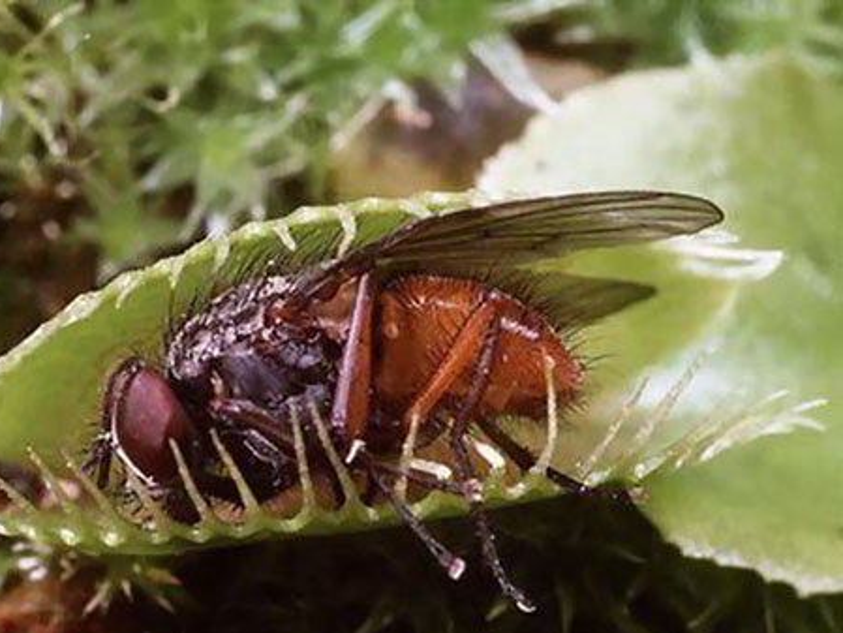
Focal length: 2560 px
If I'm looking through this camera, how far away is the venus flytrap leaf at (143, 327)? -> approximately 58 mm
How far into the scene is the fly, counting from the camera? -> approximately 58 mm
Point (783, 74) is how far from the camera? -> approximately 69 mm
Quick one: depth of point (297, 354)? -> approximately 57 mm
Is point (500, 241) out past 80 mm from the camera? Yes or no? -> no
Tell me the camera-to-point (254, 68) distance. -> approximately 71 mm
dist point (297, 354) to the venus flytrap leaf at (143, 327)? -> approximately 4 mm
